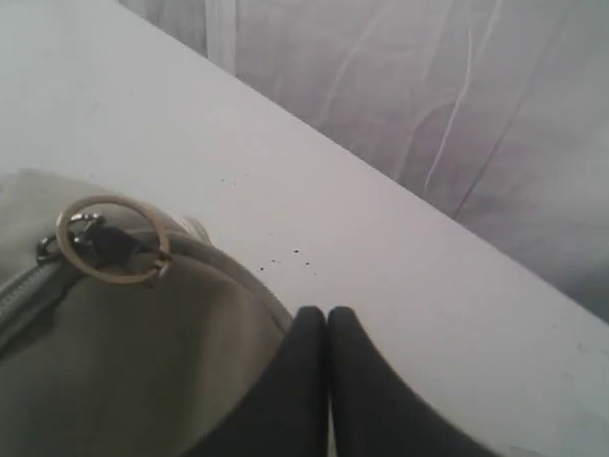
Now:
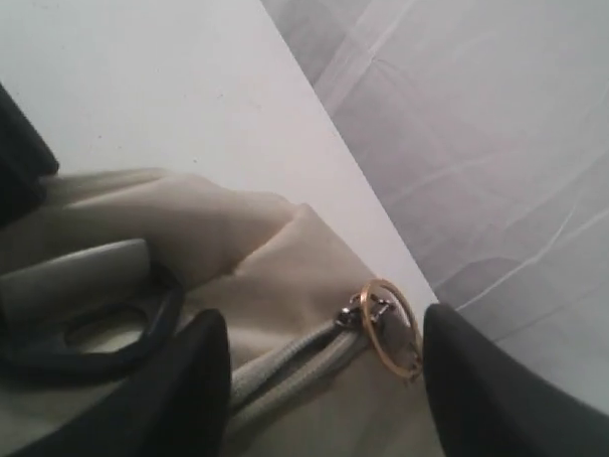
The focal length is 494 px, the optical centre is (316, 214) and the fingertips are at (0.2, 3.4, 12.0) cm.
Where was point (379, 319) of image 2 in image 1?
[87, 237]
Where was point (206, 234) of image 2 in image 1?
out of view
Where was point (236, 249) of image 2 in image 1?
out of view
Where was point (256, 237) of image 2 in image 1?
out of view
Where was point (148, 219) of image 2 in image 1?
out of view
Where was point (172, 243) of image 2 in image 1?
out of view
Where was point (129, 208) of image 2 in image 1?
out of view
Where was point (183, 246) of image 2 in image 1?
out of view
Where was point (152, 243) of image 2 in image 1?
out of view
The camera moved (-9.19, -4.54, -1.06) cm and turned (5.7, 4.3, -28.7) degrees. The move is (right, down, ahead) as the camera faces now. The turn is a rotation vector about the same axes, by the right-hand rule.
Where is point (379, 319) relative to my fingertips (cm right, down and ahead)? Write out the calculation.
Same point in image 1: (87, 237)
Lens distortion: small
With the camera's turn undone = (87, 237) rotated by (-5.7, -4.3, 28.7) degrees = (48, 160)
Shift in x = 48 − 379 = -331 px
Pixels from centre = 48 − 316 = -268 px
Depth = (focal length × move right − pixels from centre × move ahead) / shift = (494 × (-9.19) − (-268) × (-1.06)) / (-331) = (-4539.86 − 284.08) / (-331) = -4823.94 / (-331) = 14.6 cm
Right of the camera = (x − centre x) × depth / focal length = (379 − 316) × 14.6 / 494 = 1.9 cm
Down from the camera = (y − centre y) × depth / focal length = (319 − 214) × 14.6 / 494 = 3.1 cm
From the fingertips = (right, down, depth) − fingertips = (1.9, 3.1, 14.6) − (0.2, 3.4, 12.0) = (1.7, -0.3, 2.6) cm
Would closing now pinch that exact spot? no
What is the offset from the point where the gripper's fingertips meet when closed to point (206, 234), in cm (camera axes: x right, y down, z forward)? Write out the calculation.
Same point in image 1: out of view, so can't triangulate
Depth by eye ≈ 14.2 cm
Right of the camera = (x − centre x) × depth / focal length = (206 − 316) × 14.2 / 494 = -3.2 cm
Down from the camera = (y − centre y) × depth / focal length = (234 − 214) × 14.2 / 494 = 0.6 cm
From the fingertips = (right, down, depth) − fingertips = (-3.2, 0.6, 14.2) − (0.2, 3.4, 12.0) = (-3.4, -2.8, 2.2) cm
Would closing now pinch that exact spot? no
